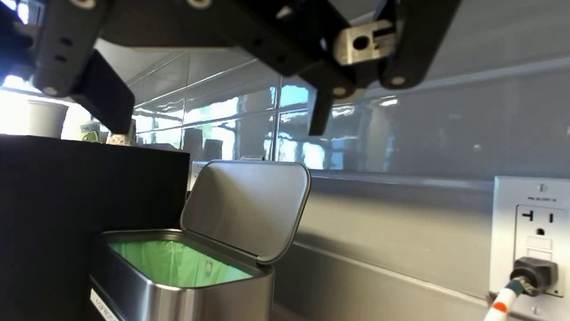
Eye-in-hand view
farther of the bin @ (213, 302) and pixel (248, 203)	pixel (248, 203)
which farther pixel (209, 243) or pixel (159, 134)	pixel (159, 134)
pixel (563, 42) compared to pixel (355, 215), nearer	pixel (563, 42)
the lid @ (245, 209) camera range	40cm
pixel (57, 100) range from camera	42cm
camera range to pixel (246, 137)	64cm
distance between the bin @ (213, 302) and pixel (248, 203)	14cm
